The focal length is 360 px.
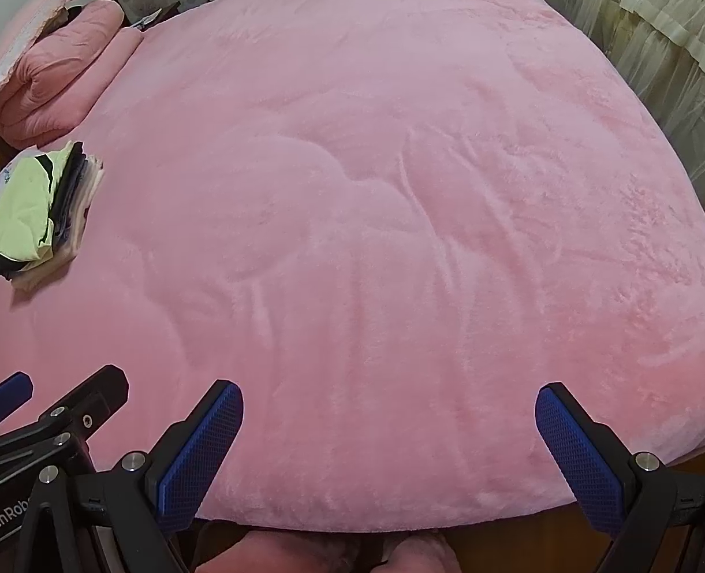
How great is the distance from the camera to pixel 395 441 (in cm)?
45.9

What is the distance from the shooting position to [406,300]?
20.93 inches

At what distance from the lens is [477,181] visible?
1.905 ft

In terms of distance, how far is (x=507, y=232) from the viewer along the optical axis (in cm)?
53.5

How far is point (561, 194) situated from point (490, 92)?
0.309 m

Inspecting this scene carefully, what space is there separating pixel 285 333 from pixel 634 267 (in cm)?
60.7

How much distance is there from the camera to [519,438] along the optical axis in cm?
42.5

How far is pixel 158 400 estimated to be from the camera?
0.557 m

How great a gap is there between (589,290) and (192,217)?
0.759m

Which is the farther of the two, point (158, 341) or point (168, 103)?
point (168, 103)

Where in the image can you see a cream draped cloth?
(691, 40)

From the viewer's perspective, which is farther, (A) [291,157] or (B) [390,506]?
(A) [291,157]

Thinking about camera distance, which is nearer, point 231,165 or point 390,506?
point 390,506

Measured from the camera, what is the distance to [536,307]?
486 millimetres

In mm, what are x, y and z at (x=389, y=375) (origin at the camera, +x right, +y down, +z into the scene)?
(52, 128, 497)

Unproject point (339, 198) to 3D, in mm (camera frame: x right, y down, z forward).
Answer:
(-24, -159, 630)

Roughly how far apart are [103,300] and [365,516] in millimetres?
700

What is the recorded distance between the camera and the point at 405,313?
0.525m
